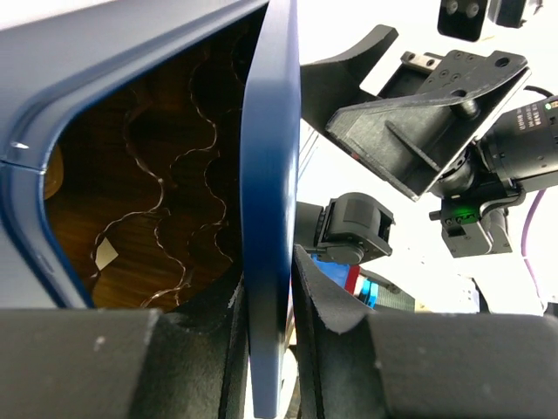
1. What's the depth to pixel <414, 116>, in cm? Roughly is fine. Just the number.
20
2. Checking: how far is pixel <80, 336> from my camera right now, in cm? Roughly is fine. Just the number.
3
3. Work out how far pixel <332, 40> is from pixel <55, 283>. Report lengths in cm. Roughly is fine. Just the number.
63
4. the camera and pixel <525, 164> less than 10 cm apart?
no
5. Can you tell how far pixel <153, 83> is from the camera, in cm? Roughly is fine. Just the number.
15
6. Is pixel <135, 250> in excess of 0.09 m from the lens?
yes
